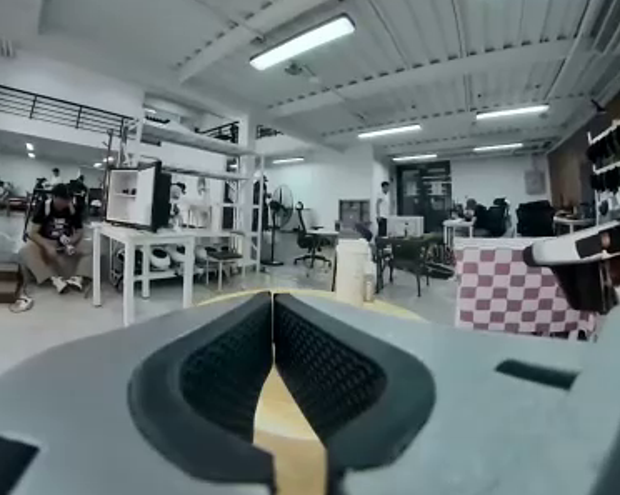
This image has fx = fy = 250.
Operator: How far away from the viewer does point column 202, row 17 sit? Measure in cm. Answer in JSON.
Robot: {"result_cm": 164}
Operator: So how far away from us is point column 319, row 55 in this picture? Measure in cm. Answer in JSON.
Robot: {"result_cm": 250}
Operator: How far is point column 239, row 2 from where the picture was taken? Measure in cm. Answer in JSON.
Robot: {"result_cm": 151}
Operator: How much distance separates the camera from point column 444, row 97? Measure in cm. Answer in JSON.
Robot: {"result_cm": 358}
